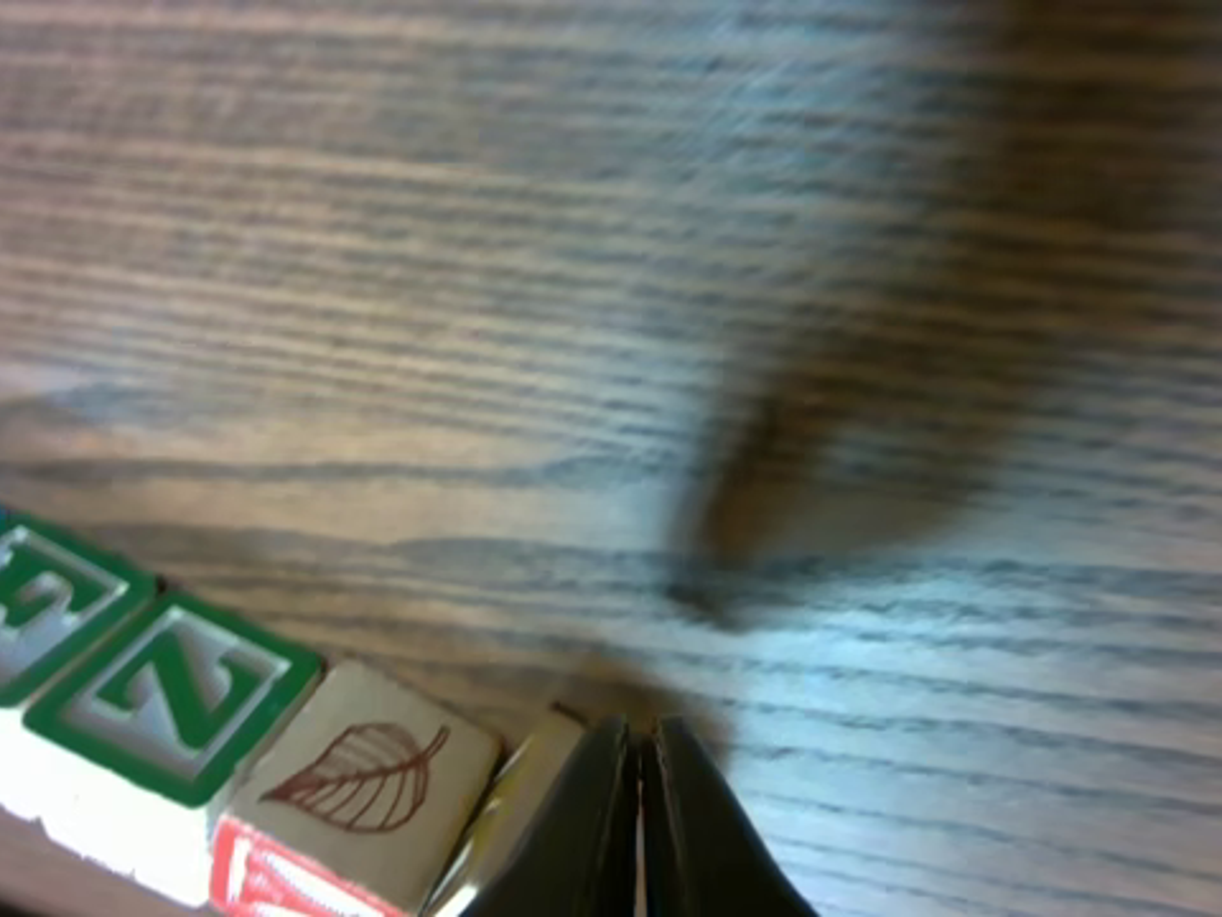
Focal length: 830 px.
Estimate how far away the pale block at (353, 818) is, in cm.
11.7
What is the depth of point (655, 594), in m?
0.106
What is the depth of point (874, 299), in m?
0.078
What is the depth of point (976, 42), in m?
0.064
